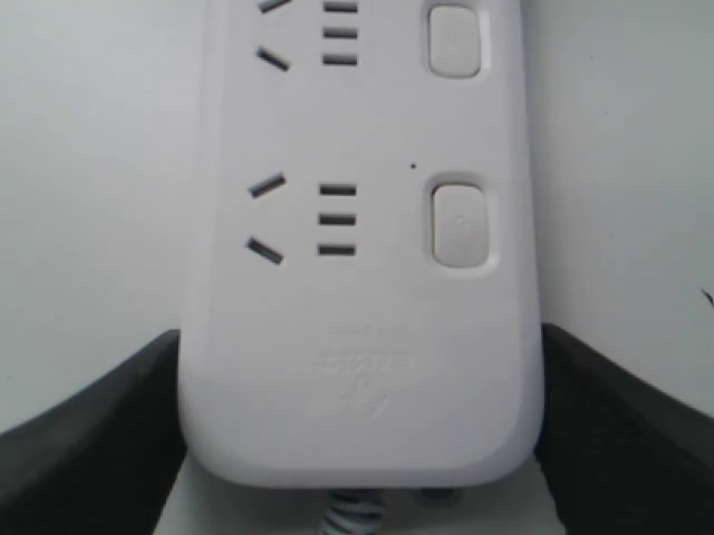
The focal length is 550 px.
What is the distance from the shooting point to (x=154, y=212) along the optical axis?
0.452 ft

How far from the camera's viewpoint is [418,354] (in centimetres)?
10.4

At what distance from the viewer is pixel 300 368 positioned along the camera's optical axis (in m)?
0.103

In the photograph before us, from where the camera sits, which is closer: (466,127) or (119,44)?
(466,127)

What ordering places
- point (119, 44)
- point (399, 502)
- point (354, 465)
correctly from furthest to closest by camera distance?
point (119, 44) → point (399, 502) → point (354, 465)

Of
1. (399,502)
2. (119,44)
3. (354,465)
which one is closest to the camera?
(354,465)

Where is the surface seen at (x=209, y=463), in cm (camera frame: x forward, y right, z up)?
(10.0, -2.6, -4.0)

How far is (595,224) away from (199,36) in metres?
0.116

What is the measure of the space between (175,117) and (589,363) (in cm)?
11.3

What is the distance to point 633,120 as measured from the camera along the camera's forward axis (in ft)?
0.492

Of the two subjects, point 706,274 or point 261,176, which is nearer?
point 261,176

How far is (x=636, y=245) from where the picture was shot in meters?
0.143

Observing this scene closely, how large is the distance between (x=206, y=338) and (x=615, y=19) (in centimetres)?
14.0

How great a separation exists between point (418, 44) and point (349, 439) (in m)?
0.082

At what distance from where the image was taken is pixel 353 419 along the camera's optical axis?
101 mm

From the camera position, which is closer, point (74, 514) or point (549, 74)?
point (74, 514)

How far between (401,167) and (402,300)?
1.08 inches

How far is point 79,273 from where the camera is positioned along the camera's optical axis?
0.438ft

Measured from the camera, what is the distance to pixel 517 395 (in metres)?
0.104

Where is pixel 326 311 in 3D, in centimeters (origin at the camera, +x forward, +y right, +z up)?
(10.5, -0.6, -1.3)

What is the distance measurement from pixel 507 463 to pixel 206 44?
4.13 inches

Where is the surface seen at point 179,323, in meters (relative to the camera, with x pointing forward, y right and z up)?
(0.133, -0.042, -0.020)

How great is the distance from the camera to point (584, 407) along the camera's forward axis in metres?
0.095
